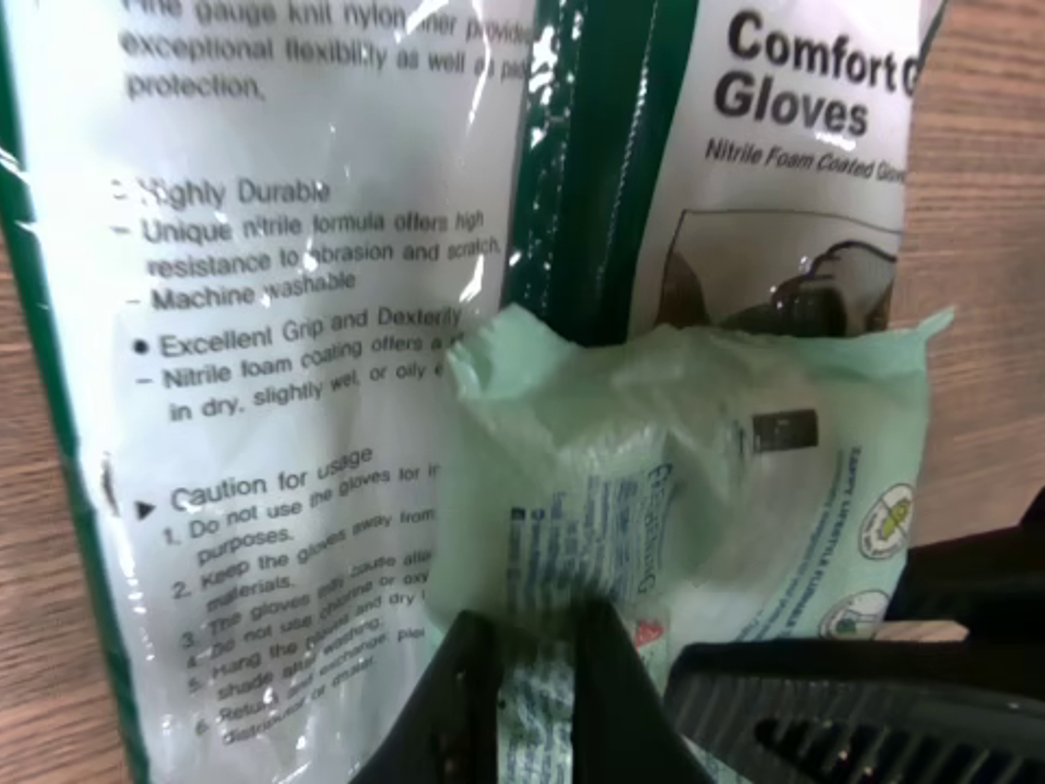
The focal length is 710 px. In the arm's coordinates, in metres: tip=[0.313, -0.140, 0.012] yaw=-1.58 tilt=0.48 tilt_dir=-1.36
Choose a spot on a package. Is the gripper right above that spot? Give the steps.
Package: pixel (717, 160)
Spot straight below the gripper: (530, 644)
Gap right in the image ≈ 0.036 m
Gap up in the image ≈ 0.061 m
Image right, in the arm's axes = (cos(yaw), sin(yaw)) = (cos(-1.58), sin(-1.58)) = (-0.009, -1.000)
Image up, in the arm's axes = (-sin(yaw), cos(yaw)) = (1.000, -0.009)
Move = gap right × image right + gap up × image up = 0.036 × (-0.009, -1.000) + 0.061 × (1.000, -0.009) = (0.061, -0.037) m
Target = tip + move = (0.313, -0.140) + (0.061, -0.037) = (0.374, -0.177) m
Distance to move = √(0.061² + (-0.037)²) = 0.071 m
Lined up (within 0.02 m)? 0.071 ≥ 0.02, so no
